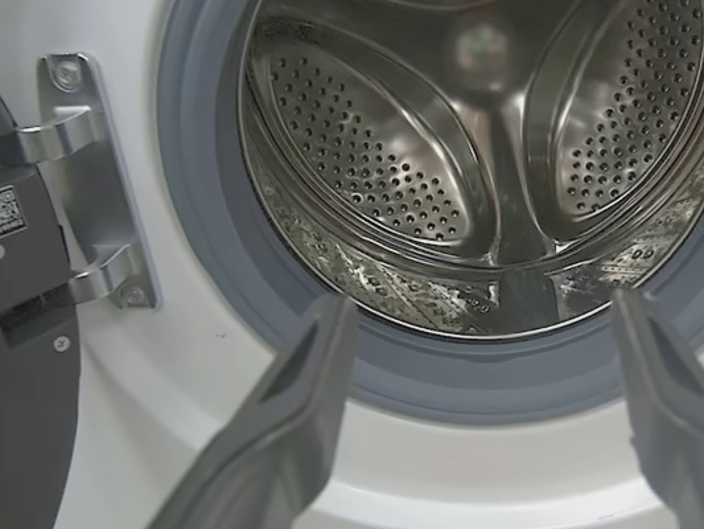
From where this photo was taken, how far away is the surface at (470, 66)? 67.5 cm
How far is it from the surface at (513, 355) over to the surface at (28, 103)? 31.3 cm
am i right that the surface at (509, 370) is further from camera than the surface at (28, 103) Yes
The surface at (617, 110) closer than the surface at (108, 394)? No
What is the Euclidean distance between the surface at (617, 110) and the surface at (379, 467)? 46.6 cm
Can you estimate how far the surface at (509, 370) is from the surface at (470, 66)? 37.7 cm
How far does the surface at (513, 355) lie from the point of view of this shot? 44.1 cm
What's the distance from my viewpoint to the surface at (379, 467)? 44.0 cm
